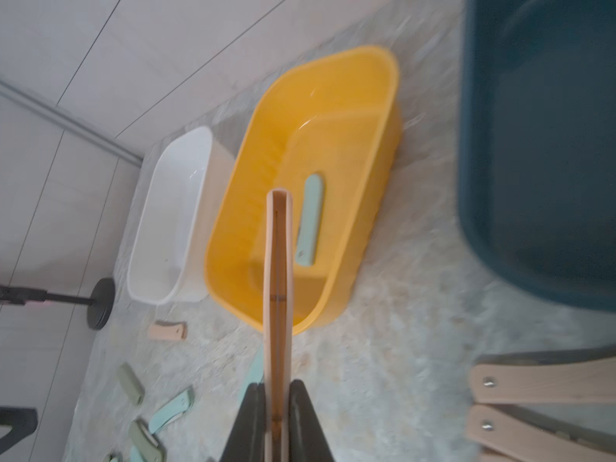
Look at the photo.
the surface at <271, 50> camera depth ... 41 centimetres
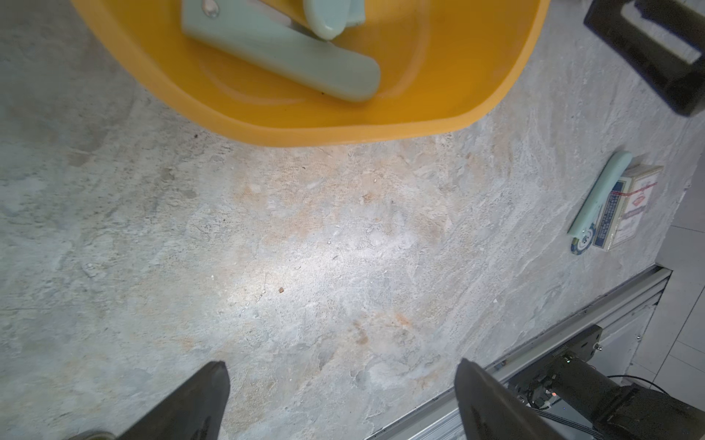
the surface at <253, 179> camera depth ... 14 centimetres
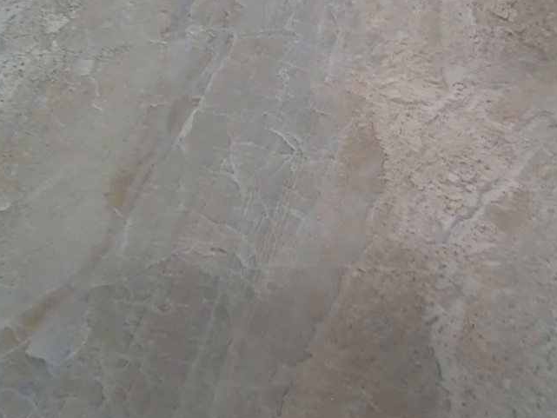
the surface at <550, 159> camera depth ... 16 centimetres
